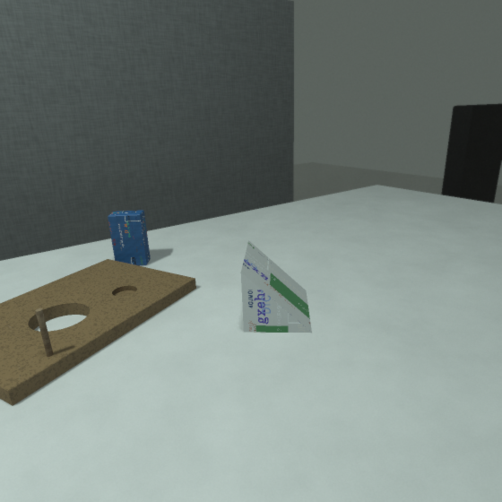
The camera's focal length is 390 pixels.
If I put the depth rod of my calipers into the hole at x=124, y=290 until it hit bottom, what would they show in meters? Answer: approximately 0.005 m
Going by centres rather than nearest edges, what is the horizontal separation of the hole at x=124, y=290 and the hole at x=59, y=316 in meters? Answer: approximately 0.060 m
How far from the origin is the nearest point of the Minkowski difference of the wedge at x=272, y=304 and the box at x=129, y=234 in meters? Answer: approximately 0.142 m
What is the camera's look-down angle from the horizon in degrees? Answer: approximately 20 deg
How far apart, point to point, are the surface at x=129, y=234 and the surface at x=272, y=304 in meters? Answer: approximately 0.216 m
